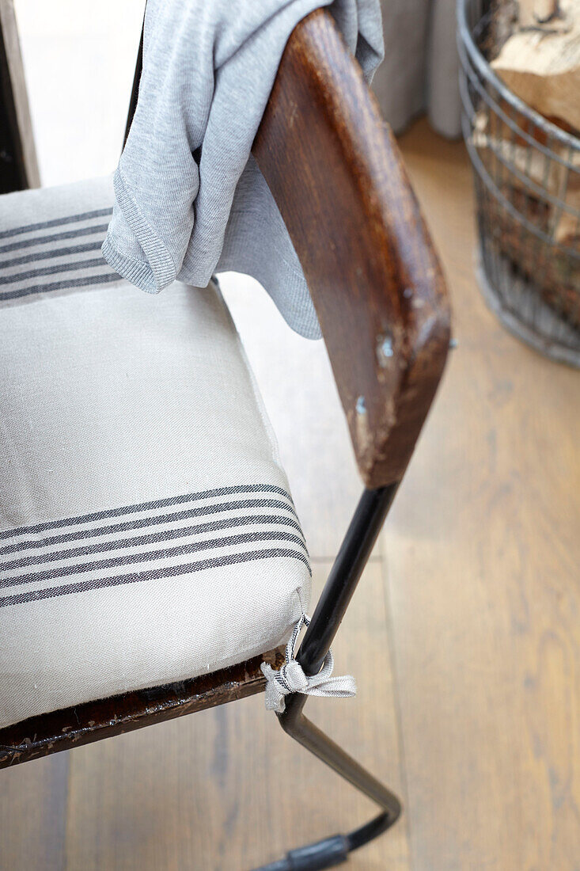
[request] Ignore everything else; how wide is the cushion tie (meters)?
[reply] Around 0.070 m.
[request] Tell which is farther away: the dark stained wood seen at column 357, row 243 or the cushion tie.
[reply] The cushion tie.
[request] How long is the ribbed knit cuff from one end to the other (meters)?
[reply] Around 0.097 m.
